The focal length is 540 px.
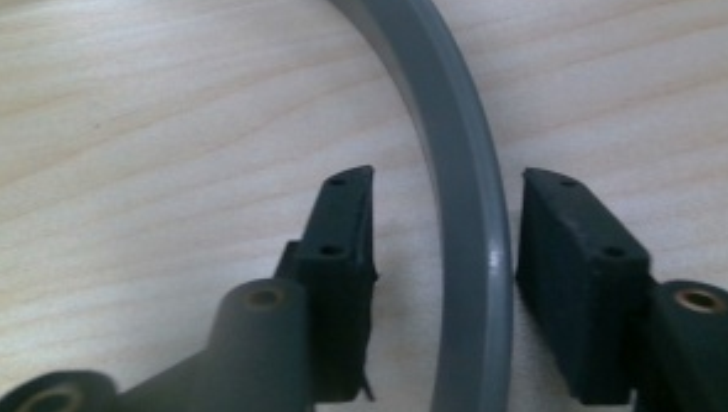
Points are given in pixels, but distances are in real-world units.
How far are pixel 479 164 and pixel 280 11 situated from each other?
0.08 m

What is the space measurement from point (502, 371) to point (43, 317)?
0.355ft

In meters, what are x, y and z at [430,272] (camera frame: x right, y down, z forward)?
(0.015, 0.014, 0.116)

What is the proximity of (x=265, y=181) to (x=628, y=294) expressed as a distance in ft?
0.29

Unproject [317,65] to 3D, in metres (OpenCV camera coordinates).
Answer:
(-0.012, -0.037, 0.141)

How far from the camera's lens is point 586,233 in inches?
2.86

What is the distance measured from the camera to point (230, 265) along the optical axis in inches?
4.95

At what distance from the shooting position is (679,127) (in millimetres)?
116

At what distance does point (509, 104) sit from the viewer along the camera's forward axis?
12.6cm

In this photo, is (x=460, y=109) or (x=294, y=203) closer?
(x=460, y=109)

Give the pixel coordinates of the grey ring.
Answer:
[460,168]

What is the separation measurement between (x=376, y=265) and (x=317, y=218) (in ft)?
0.13

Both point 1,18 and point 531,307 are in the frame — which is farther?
point 1,18

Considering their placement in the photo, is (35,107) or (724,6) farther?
(35,107)

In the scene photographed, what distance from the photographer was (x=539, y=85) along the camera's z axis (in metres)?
0.13

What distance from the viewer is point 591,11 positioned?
0.429 ft

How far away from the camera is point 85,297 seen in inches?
5.13

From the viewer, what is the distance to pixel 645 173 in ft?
0.38
